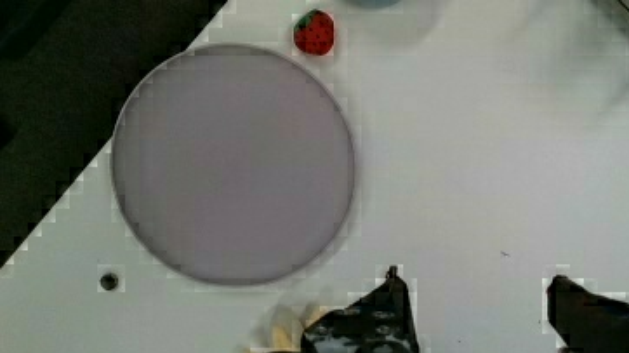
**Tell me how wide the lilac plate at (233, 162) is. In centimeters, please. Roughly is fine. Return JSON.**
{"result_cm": 23}

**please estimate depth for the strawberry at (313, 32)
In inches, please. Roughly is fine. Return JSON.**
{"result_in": 21}

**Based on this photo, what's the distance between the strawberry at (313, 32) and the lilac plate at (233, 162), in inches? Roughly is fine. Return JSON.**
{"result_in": 6}

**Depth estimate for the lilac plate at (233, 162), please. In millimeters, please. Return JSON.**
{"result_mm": 519}

